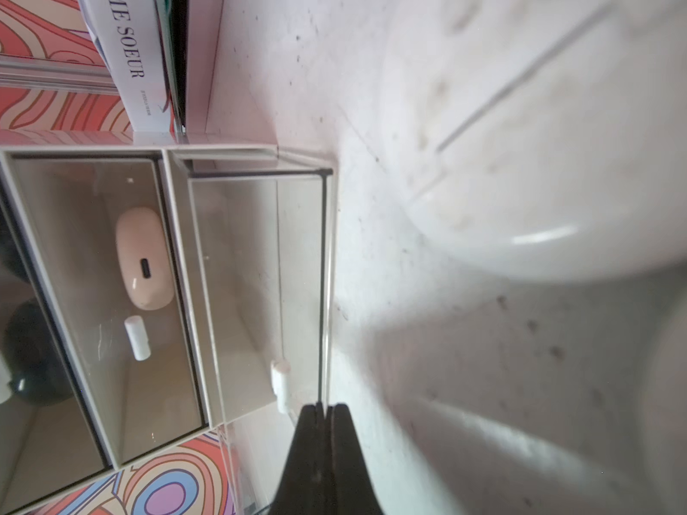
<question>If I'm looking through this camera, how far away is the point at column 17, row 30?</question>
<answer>That's 44 centimetres.</answer>
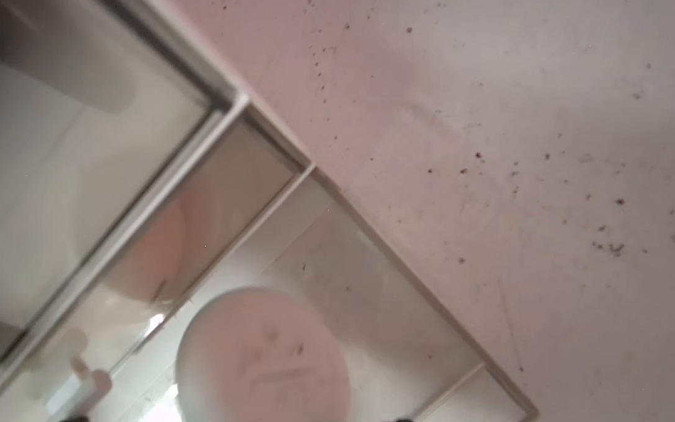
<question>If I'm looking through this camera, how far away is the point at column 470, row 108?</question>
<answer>That's 15 centimetres.</answer>
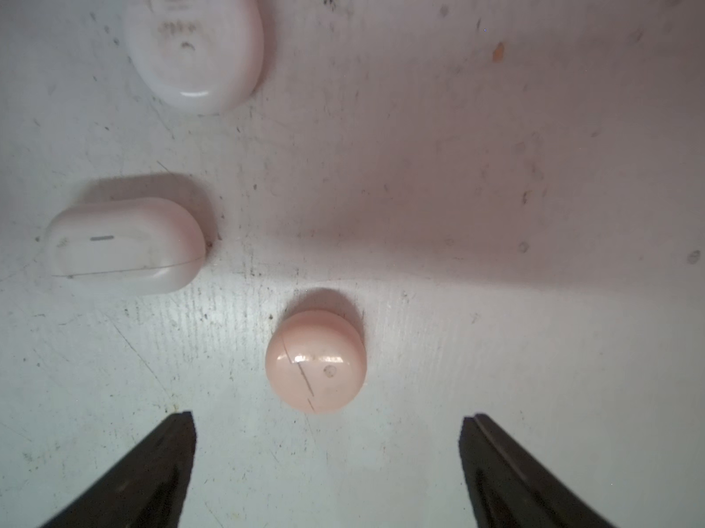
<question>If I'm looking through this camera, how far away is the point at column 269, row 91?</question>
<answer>That's 12 centimetres.</answer>
